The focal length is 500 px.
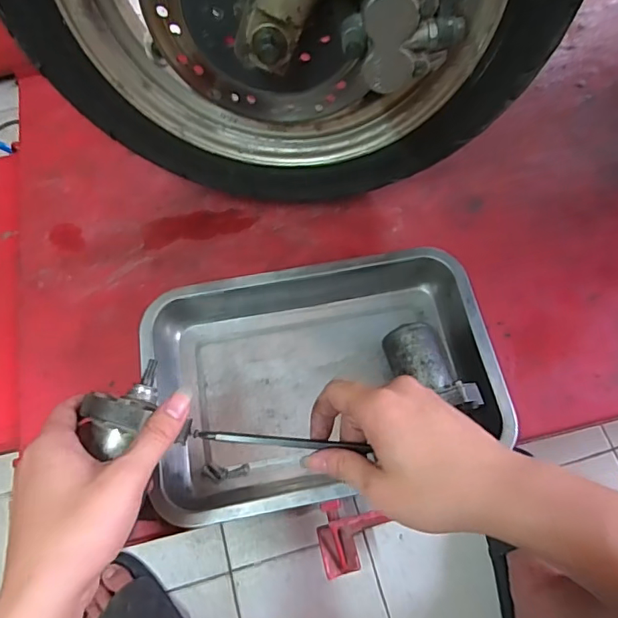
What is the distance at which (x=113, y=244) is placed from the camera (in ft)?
1.823

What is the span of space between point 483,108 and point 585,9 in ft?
1.271

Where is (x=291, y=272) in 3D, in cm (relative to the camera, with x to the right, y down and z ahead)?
(-1.7, -3.6, 49.4)

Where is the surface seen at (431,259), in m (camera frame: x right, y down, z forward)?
(0.120, -0.048, 0.487)

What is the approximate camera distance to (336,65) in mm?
383

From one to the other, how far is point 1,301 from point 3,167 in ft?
0.612

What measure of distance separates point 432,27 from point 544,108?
371mm

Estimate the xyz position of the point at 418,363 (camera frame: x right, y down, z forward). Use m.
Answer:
(0.096, 0.048, 0.435)

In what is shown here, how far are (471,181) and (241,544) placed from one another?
0.589 m

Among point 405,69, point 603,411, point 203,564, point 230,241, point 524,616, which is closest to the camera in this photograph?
point 405,69

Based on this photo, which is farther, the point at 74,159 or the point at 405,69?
the point at 74,159

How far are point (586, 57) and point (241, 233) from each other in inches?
19.51

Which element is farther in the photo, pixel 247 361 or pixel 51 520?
pixel 247 361

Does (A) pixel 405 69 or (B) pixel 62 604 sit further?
(A) pixel 405 69

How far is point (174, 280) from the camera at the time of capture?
0.535m

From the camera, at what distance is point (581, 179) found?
57.7cm

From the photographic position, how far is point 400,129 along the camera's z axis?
18.16 inches

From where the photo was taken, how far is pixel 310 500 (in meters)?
0.404

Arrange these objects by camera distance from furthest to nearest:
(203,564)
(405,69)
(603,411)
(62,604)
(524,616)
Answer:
(203,564)
(524,616)
(603,411)
(405,69)
(62,604)

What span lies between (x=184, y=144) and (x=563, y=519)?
430mm

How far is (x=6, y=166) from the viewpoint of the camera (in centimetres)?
60.3

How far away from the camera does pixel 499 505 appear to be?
263mm

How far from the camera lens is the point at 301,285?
0.496 meters
